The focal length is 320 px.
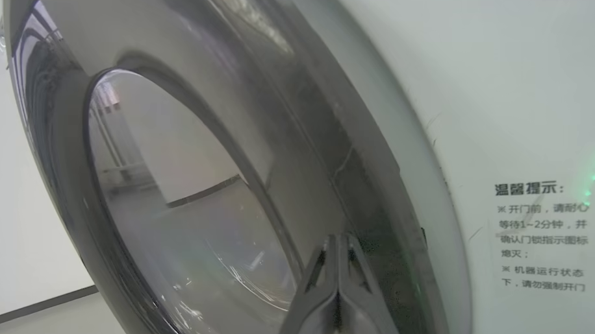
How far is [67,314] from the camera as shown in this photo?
1492mm

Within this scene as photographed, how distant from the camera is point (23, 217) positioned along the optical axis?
1.411 m

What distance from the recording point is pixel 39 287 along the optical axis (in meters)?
1.443

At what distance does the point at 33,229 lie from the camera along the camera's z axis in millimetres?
1418

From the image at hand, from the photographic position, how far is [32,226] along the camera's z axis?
4.652ft
